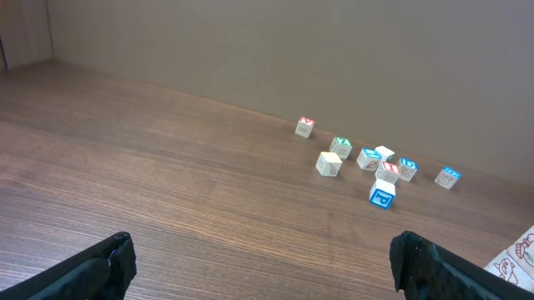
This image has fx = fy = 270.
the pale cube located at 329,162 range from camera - 454 mm
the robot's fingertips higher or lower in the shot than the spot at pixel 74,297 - higher
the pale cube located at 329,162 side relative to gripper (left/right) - right
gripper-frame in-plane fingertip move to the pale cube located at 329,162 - 101 mm right, 145 mm down
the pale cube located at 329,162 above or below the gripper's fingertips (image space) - above
